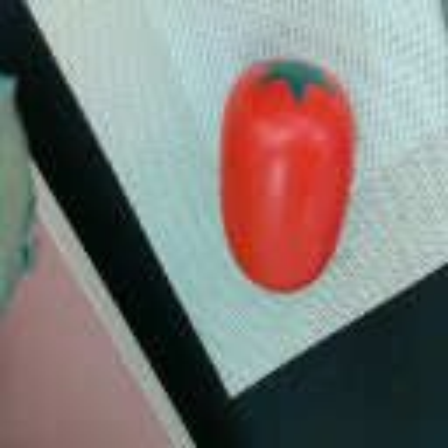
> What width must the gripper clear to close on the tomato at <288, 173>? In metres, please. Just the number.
0.042
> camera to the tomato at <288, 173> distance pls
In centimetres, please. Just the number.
13.2
